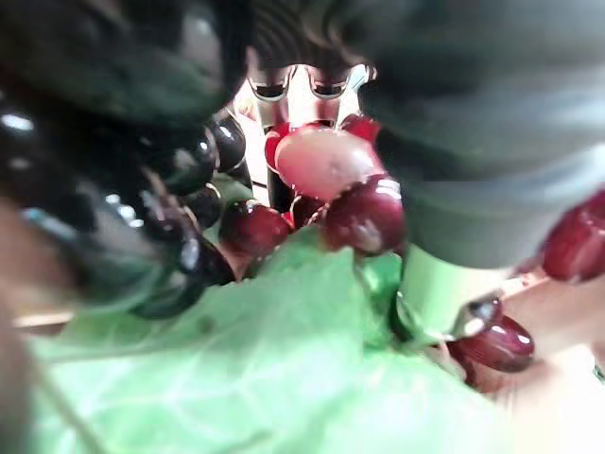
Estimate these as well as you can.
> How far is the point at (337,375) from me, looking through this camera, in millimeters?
~100 mm.
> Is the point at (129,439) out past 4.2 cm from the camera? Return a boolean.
True
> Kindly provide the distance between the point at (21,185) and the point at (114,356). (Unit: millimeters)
~58 mm.
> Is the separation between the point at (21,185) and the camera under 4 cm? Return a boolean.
False
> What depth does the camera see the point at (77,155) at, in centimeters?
~7.4 cm.
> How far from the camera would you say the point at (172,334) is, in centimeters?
~10.2 cm.
